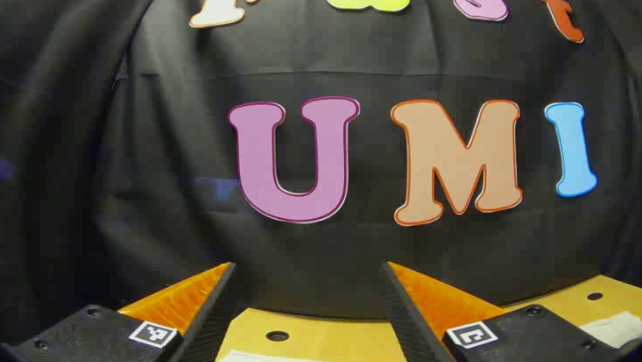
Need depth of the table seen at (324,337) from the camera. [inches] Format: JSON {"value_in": 24.2}
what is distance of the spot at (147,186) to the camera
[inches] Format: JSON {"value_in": 26.2}
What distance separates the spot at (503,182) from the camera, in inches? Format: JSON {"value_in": 22.1}
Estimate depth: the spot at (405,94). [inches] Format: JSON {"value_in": 22.7}
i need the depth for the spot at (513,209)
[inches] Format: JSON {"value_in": 22.2}
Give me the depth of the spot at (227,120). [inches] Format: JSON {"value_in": 25.2}
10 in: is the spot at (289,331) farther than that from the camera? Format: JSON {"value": true}
